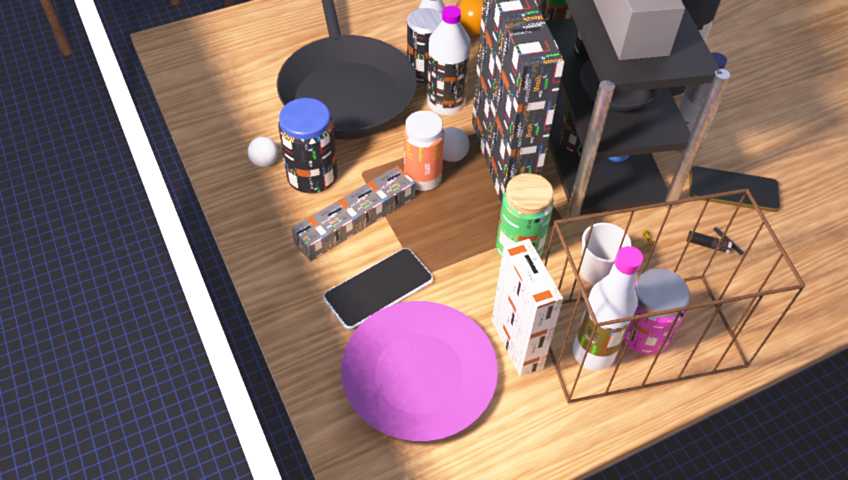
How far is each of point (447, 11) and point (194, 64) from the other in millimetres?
497

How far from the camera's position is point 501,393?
3.692ft

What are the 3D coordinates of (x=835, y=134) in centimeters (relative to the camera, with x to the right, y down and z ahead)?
(71.1, -18.2, 143.1)

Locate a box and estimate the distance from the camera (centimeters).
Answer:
(353, 213), 125.5 centimeters

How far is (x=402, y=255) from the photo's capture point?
1249 mm

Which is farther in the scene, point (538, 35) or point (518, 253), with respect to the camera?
point (538, 35)

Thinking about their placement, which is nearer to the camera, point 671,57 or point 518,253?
point 518,253

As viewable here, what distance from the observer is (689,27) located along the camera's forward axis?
116.5cm

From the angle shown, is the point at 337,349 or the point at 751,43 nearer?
the point at 337,349

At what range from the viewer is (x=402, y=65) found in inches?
57.72

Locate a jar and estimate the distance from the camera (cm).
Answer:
(424, 149), 125.1 cm

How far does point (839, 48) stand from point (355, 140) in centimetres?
93.8

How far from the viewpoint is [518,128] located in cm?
117.9

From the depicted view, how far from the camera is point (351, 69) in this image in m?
1.499

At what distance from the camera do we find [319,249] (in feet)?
4.072

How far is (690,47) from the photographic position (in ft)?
3.737

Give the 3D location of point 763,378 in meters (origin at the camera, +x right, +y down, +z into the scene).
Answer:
(0.470, 0.192, 1.147)

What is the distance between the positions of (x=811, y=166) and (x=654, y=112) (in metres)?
0.338

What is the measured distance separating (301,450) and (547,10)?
104.2 cm
